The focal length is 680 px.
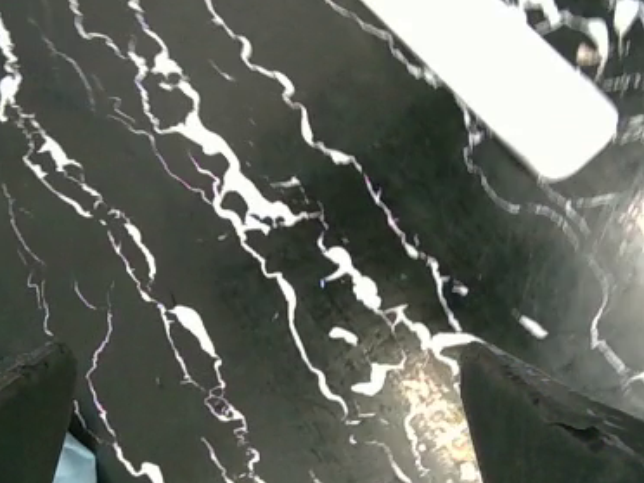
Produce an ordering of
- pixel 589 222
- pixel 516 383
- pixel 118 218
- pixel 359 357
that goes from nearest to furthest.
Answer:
pixel 516 383, pixel 589 222, pixel 359 357, pixel 118 218

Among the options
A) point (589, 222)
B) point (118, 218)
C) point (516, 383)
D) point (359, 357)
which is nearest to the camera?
point (516, 383)

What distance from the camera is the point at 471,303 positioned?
248 mm

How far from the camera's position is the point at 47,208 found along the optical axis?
0.977ft

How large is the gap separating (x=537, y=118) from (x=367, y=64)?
69 mm

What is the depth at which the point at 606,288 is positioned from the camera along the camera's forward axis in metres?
0.235

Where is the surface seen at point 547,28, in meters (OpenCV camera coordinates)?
(0.076, -0.072, 0.237)

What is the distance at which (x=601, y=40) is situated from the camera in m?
0.233

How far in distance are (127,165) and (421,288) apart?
5.28 inches

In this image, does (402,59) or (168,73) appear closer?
(402,59)

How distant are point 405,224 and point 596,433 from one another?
0.162 metres

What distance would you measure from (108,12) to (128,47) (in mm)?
18

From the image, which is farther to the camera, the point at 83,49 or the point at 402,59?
the point at 83,49

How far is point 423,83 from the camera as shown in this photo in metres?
0.250

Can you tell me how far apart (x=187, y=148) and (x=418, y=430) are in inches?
5.70

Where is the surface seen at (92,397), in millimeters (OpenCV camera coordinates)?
(-104, 71, 296)

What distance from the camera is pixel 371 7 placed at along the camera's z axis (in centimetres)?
23.5

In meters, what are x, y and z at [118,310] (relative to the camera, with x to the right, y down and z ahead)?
(-0.089, 0.030, 0.290)

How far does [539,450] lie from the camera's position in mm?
109

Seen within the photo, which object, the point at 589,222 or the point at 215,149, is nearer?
the point at 589,222

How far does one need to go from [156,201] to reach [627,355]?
18.9 centimetres

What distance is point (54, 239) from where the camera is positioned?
0.977 ft

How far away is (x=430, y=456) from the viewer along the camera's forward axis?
255mm
